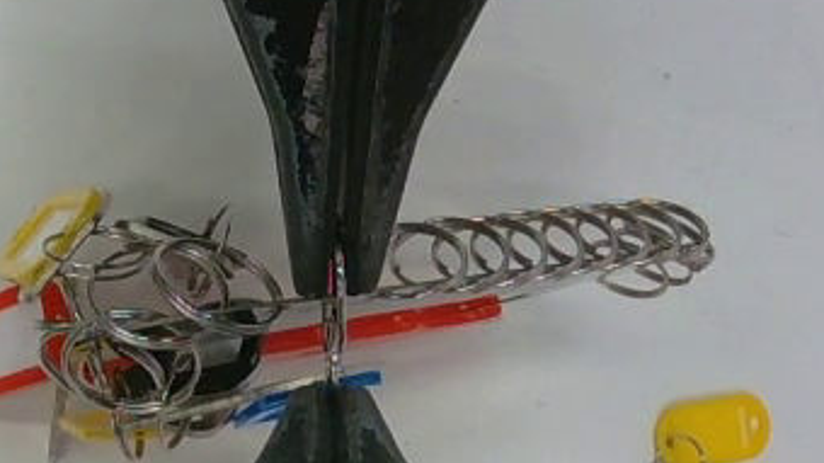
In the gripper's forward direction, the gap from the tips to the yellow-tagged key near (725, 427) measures 78 mm.
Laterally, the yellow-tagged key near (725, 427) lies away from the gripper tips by 125 mm to the right.
